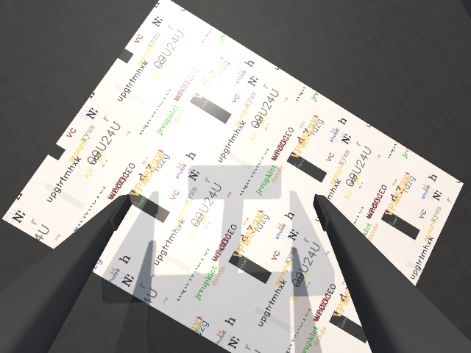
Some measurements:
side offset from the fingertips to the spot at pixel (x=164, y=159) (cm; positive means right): -5
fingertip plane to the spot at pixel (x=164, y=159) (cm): 6
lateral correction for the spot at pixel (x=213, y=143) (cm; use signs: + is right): -1
